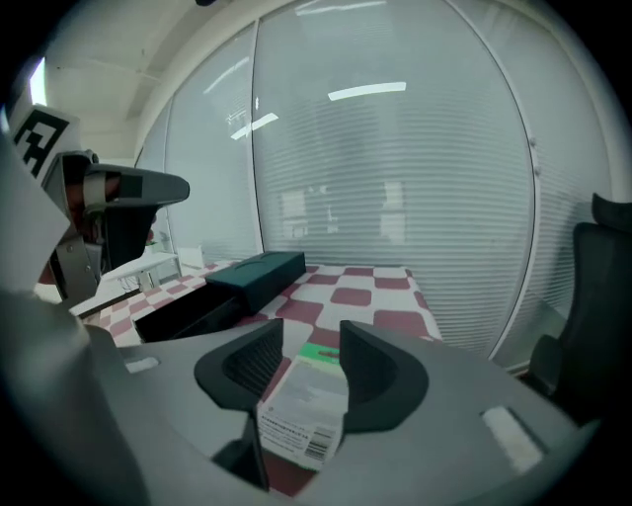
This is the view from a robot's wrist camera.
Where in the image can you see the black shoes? I can't see the black shoes here.
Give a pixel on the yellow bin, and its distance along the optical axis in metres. I can't answer that: there isn't a yellow bin in the photo.
